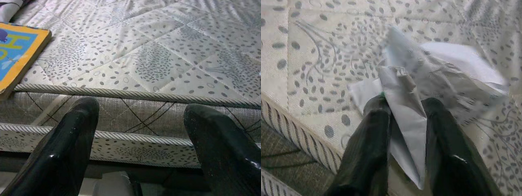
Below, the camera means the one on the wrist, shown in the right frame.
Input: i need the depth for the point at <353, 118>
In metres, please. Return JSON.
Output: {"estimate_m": 0.110}
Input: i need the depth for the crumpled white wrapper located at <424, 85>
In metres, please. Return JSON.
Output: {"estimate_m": 0.098}
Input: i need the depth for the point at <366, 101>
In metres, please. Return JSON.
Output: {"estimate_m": 0.116}
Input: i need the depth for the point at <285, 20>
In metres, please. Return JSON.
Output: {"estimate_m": 0.134}
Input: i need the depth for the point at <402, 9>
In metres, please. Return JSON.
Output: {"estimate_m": 0.183}
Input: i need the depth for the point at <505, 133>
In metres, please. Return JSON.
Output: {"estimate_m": 0.142}
